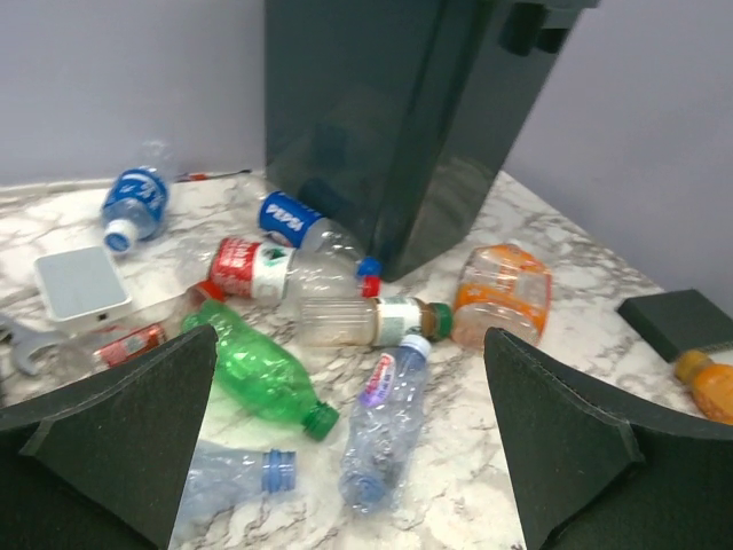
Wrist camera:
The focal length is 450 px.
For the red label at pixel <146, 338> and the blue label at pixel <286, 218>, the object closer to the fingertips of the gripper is the red label.
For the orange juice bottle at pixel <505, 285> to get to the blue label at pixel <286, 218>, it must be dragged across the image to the left.
